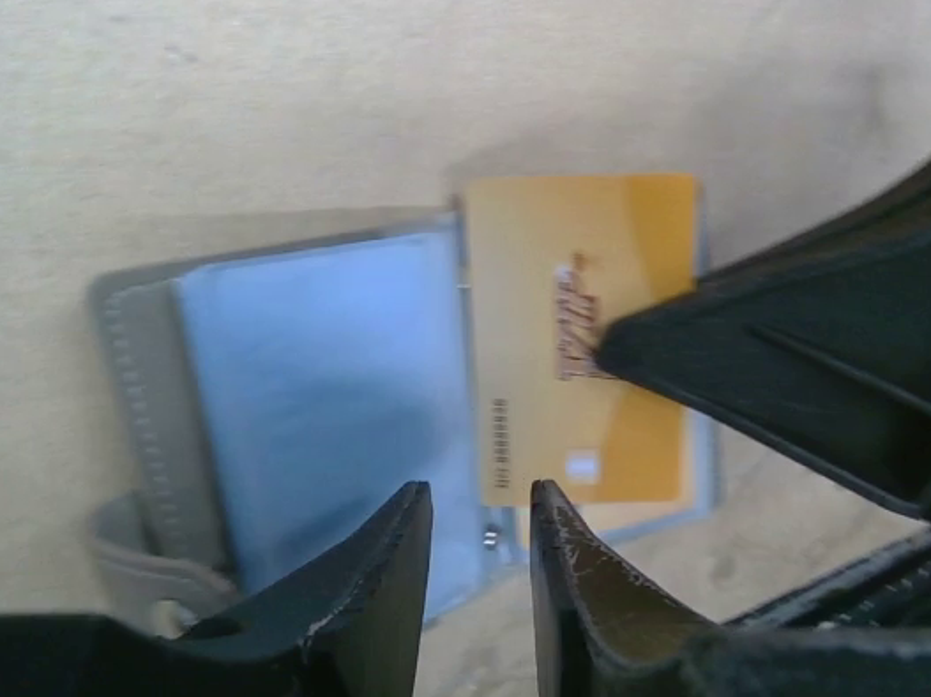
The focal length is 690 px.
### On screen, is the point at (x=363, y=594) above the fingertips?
No.

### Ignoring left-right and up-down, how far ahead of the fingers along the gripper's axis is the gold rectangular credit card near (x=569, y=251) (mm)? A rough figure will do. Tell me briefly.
Roughly 49 mm.

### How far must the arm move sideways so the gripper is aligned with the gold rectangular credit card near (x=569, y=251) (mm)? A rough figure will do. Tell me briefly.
Looks like 21 mm to the right.

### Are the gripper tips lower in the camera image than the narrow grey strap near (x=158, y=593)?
No.

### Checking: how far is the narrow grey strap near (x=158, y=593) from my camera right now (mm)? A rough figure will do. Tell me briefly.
Around 145 mm.

